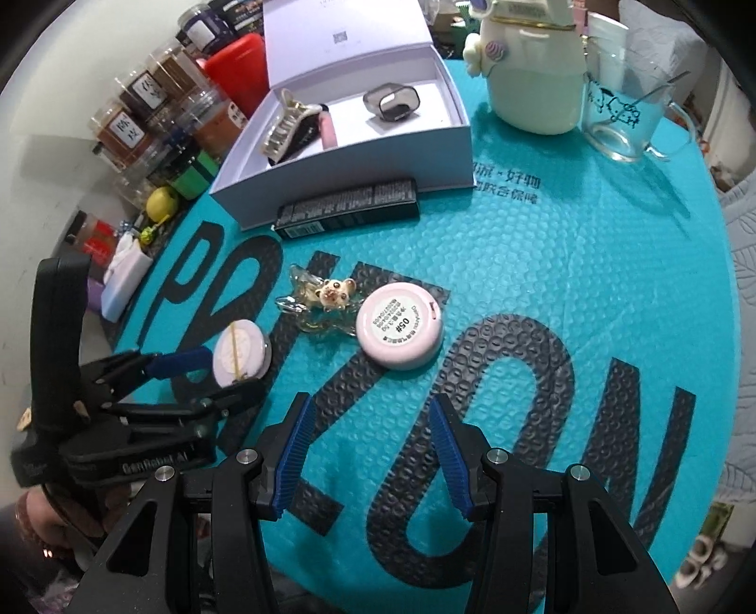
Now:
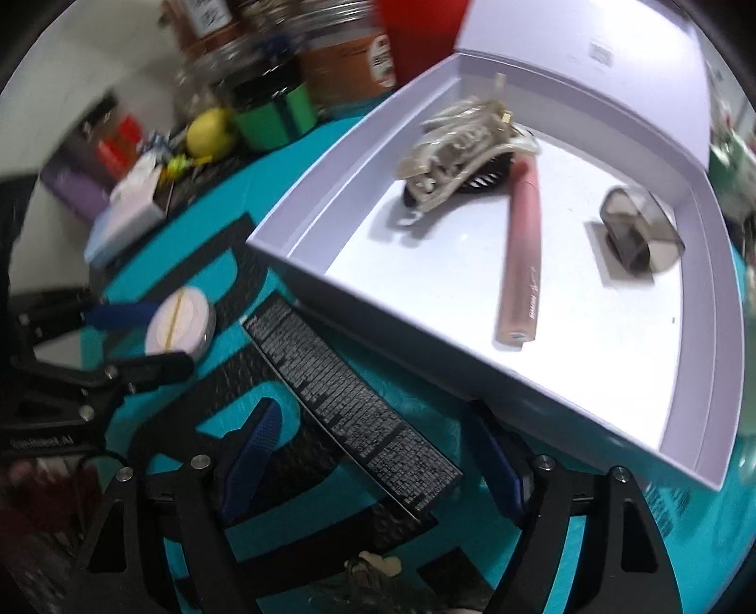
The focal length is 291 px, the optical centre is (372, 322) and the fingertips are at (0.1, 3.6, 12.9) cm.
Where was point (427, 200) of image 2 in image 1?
[276, 156]
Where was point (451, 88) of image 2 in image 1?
[277, 108]
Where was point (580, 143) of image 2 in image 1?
[351, 91]
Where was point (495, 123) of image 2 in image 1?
[290, 110]
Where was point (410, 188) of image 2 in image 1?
[269, 157]
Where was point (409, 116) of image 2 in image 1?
[260, 131]
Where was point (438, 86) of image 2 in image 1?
[270, 110]
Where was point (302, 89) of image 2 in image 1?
[203, 153]
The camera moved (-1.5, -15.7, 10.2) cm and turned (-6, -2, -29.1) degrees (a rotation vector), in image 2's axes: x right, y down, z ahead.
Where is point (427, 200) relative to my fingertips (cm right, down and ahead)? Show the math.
Match in image 1: (276, 156)
Lens distortion: too large to triangulate
Depth by eye ≈ 12.5 cm
Right of the camera ≈ 2.6 cm
Down from the camera ≈ -5.6 cm
Offset = (right, down, depth) - fingertips = (2.6, -5.6, 12.5) - (0.1, 3.6, 12.9) = (2.5, -9.2, -0.4) cm
Between the fingers? no
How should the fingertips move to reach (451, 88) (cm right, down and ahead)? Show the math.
Match in image 1: (277, 108)
Lens distortion: too large to triangulate
Depth by eye ≈ 16.1 cm
Right of the camera ≈ 5.9 cm
Down from the camera ≈ -17.6 cm
Offset = (right, down, depth) - fingertips = (5.9, -17.6, 16.1) - (0.1, 3.6, 12.9) = (5.8, -21.2, 3.2) cm
Between the fingers? no
